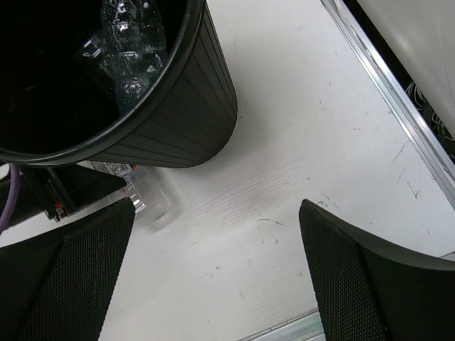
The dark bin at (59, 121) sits 0.26 metres from the gripper's fingertips.
